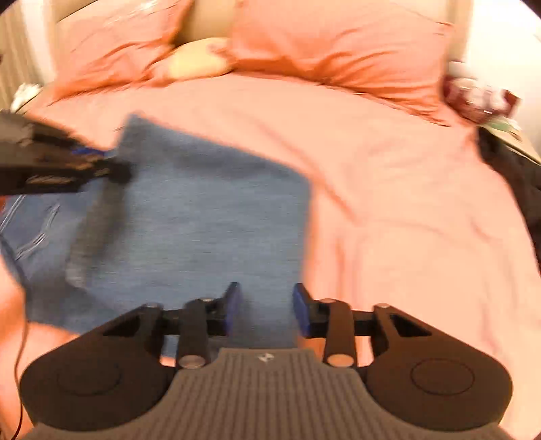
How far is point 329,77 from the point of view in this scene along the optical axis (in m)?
0.542

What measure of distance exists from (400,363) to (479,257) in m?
0.364

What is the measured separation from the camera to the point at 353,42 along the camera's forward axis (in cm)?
46.4

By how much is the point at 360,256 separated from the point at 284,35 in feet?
1.891

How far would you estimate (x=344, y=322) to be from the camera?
0.079 m

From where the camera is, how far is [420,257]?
28.9cm

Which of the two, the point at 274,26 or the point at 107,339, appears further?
the point at 274,26

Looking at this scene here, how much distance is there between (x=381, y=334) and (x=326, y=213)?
10.56 inches

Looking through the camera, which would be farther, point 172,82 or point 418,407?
point 172,82

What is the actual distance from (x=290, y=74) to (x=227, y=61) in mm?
192

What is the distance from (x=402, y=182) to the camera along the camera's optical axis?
1.196 feet

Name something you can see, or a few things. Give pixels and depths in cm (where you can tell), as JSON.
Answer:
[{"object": "nightstand", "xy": [505, 135]}, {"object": "orange bed sheet", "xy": [388, 203], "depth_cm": 34.1}]

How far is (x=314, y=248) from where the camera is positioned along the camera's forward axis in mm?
303

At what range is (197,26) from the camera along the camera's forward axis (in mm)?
638

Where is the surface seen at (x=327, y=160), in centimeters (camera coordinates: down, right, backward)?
(-11.3, 9.0, -39.0)

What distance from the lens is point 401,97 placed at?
1.631 ft

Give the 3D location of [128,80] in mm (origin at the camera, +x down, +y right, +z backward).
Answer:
(-480, -462, -600)

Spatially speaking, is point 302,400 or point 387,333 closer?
point 302,400
